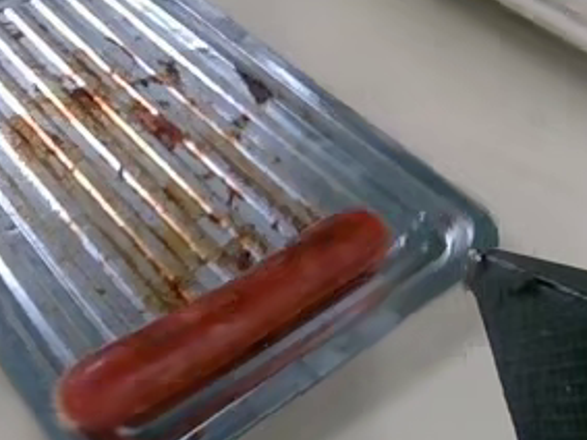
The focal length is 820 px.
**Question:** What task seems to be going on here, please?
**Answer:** Possibly handling a sausage on a tray

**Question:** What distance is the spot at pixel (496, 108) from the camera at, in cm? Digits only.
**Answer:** 30.2

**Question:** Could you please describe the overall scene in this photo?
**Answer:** A reddish sausage lies across one end of a shiny, ridged tray marked with brown, burnt-looking residue. The tray rests on a pale, off-white surface. A dark gripper finger reaches in from the lower right, close to the tray's corner.

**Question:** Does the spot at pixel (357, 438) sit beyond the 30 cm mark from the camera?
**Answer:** no

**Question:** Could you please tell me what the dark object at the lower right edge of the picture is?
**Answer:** A gripper finger

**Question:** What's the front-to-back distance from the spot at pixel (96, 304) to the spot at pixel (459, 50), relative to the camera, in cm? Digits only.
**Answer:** 10.2

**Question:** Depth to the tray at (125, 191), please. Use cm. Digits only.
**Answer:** 25.6

